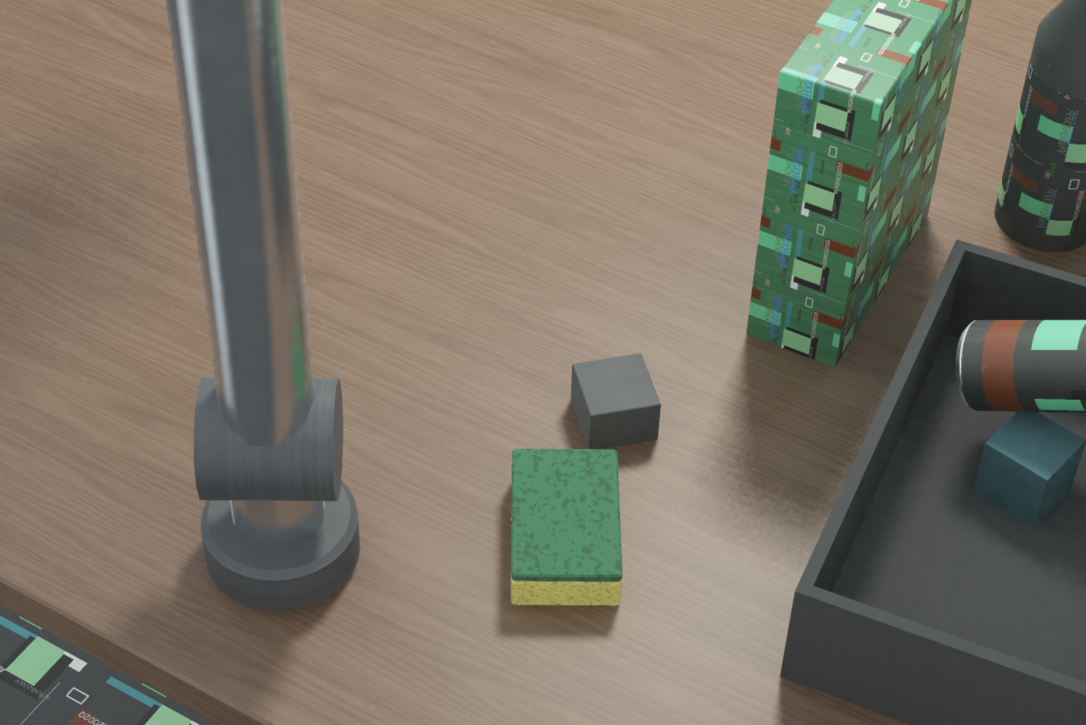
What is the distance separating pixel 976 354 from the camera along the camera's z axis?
1.171 meters

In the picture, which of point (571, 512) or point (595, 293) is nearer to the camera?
point (571, 512)

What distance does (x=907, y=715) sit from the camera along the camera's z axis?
1.087m

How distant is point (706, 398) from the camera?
125.6cm

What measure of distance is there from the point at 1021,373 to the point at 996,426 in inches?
3.57

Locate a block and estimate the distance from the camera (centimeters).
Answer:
[615,401], 120.9 centimeters

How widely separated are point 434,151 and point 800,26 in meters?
0.307

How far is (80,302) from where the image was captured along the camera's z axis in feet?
4.278

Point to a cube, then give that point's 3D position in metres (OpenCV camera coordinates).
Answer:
[1028,466], at (0.276, 0.059, 1.162)

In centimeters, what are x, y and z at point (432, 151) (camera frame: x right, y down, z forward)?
(-7.7, -14.6, 141.6)

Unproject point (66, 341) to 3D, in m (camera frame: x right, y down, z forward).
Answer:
(-0.298, -0.013, 1.279)

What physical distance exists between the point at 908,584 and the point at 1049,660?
0.088 metres

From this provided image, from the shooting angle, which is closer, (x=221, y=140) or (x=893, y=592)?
(x=221, y=140)

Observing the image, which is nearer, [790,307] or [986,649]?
[986,649]

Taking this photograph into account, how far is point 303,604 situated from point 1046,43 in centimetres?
57.0

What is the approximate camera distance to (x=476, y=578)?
1155 mm

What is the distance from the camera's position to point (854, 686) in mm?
1090

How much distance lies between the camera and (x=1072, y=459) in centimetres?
117.4

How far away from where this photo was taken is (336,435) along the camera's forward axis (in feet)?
3.558
